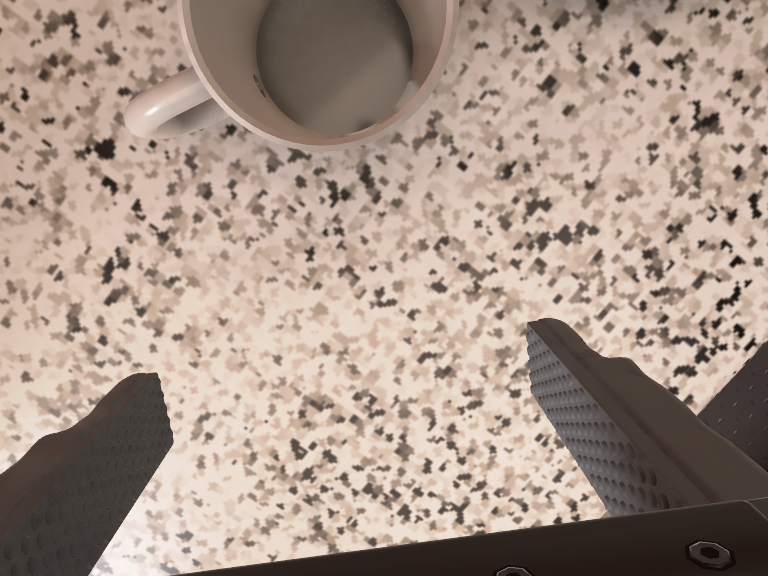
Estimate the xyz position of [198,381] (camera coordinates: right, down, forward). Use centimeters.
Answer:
(-9.1, 4.6, 29.6)

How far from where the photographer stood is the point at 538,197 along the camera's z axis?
0.28 meters

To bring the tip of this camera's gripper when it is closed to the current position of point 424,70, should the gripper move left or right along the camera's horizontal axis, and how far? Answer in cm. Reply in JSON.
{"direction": "right", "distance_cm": 2.5}

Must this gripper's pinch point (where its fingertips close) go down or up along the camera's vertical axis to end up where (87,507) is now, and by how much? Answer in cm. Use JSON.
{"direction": "down", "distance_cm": 1.9}

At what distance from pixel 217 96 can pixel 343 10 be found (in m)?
0.10

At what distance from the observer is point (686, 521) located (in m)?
0.07

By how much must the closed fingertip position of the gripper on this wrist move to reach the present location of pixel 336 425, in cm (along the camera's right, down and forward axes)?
(-1.3, 4.1, 12.1)

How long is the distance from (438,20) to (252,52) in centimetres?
9.6

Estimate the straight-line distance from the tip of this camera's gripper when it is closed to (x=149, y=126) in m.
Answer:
0.10

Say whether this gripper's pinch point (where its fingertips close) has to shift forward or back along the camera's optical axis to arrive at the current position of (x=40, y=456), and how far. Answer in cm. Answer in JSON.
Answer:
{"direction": "back", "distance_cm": 5.0}

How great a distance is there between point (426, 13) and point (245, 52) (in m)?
0.07

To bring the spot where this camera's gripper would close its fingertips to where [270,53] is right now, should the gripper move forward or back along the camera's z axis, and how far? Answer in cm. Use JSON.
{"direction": "forward", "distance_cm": 7.4}

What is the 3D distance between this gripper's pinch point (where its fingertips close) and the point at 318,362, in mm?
115

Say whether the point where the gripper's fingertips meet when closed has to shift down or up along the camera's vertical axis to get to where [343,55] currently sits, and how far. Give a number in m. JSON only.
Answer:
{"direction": "up", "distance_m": 0.129}

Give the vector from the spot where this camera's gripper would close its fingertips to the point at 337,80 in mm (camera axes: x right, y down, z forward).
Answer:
(-9, -119, 77)

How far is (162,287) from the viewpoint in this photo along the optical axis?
28.5 cm

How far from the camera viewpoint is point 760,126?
27.6cm

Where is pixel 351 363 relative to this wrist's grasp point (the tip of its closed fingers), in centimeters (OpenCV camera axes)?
(-0.5, 0.8, 11.3)

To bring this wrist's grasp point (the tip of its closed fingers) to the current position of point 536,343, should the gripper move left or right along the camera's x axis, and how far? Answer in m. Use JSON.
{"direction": "right", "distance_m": 0.054}

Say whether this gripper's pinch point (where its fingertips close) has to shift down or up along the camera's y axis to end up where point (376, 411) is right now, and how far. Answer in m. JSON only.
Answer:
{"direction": "down", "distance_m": 0.033}
